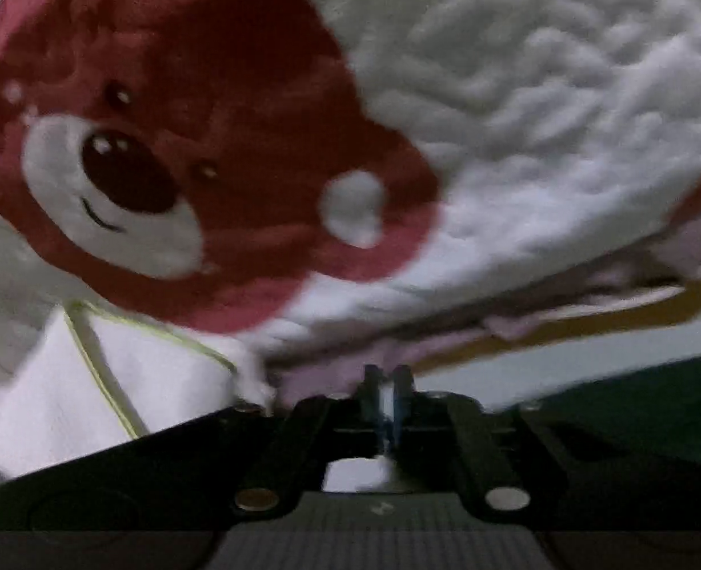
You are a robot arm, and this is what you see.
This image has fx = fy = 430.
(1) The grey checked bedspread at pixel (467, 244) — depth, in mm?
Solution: not in view
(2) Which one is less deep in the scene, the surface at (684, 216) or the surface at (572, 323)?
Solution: the surface at (684, 216)
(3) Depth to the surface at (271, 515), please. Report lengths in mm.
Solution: about 59 millimetres
